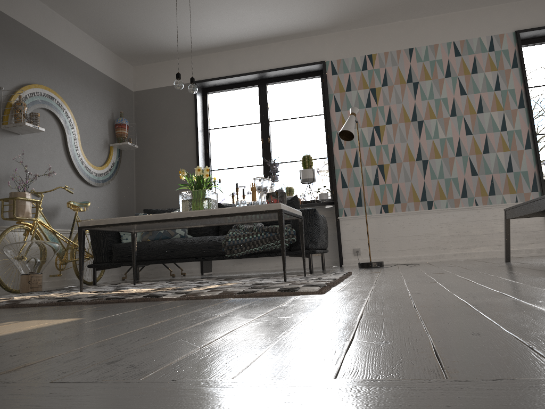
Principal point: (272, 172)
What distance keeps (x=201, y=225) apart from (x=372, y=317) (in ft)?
8.45

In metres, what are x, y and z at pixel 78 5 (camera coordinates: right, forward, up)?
(-2.11, 5.13, 1.82)

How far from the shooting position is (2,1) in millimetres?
4493

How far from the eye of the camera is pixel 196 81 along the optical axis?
6.50m

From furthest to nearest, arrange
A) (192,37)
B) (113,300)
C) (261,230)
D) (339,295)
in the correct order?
(192,37)
(261,230)
(113,300)
(339,295)

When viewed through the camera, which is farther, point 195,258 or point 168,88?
point 168,88

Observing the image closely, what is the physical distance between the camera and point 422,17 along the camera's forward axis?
5898mm

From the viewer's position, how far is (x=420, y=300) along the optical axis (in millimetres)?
1650

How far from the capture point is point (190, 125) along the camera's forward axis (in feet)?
21.2

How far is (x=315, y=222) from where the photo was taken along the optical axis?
4.22 meters

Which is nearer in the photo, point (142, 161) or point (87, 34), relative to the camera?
point (87, 34)

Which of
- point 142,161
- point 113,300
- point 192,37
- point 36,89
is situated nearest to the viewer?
point 113,300

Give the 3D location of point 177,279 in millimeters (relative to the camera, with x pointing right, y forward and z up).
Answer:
(-1024, 5076, -1153)

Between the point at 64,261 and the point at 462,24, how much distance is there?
17.3ft

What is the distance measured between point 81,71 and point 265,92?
7.70 feet

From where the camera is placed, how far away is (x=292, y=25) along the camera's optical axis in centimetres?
590

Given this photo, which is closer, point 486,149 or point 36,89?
point 36,89

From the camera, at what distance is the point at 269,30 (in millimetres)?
5972

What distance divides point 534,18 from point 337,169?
9.60 feet

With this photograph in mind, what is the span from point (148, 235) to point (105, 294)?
2058mm

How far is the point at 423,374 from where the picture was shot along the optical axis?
2.27 feet

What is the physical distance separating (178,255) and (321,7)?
3.27 metres

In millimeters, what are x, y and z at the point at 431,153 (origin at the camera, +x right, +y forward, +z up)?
(1906, 5631, 229)
